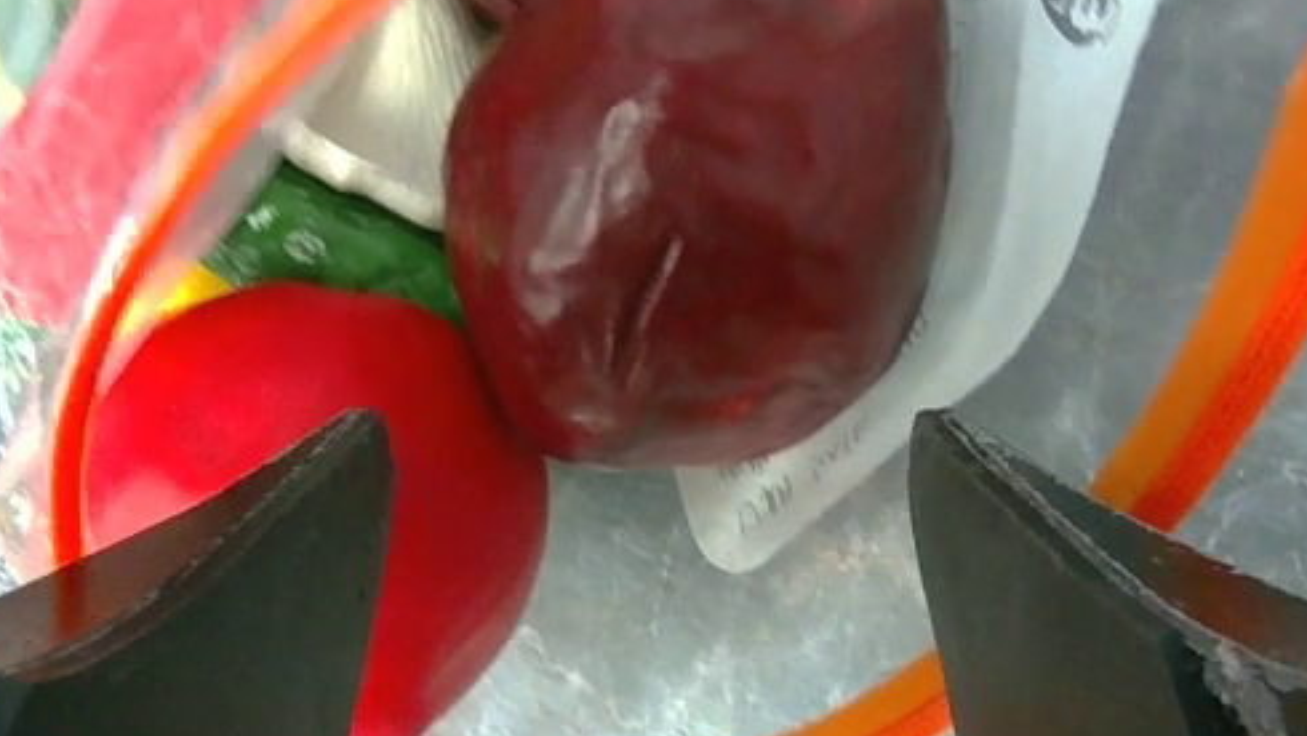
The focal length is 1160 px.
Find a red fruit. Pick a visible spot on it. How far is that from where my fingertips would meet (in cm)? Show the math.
Where the fingertips would meet: at (648, 432), depth ≈ 15.0 cm
Red fruit: at (702, 118), depth ≈ 14.4 cm
Ahead = object depth − fingertip depth = 14.4 − 15.0 = -0.6 cm
Right of the fingertips ≈ 0.7 cm
Down from the fingertips ≈ -4.0 cm
Straight-line distance = √(ahead² + right² + down²) = √((-0.6)² + 0.7² + (-4.0)²) = 4.1 cm
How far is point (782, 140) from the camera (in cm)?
14.7
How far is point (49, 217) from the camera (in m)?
0.191
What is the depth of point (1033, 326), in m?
0.188
